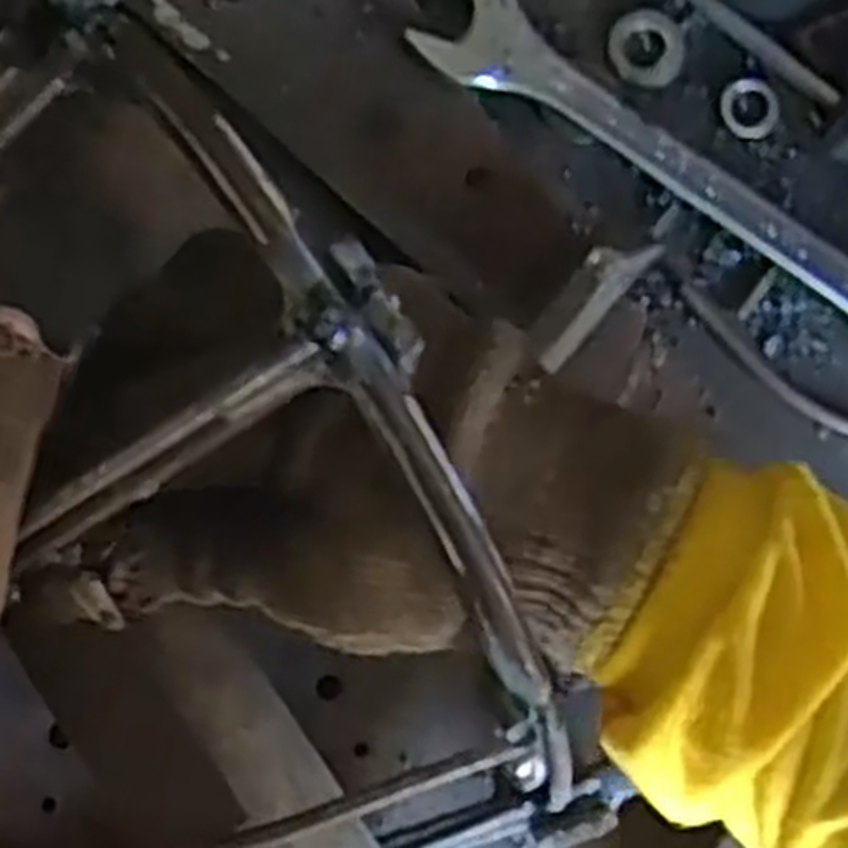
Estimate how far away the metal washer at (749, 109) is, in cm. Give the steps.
Edge pixels: (749, 77), (749, 141)
Real size ≈ 2.1 cm
Apparent size = 141 − 77 = 64 px
Focal length ≈ 1290 px
Distance = focal length × real size / apparent size = 1290 × 2.1 / 64 = 42.3 cm
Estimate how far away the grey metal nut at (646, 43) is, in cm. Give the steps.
Edge pixels: (647, 8), (647, 89)
Real size ≈ 2.6 cm
Apparent size = 89 − 8 = 81 px
Distance = focal length × real size / apparent size = 1290 × 2.6 / 81 = 41.4 cm
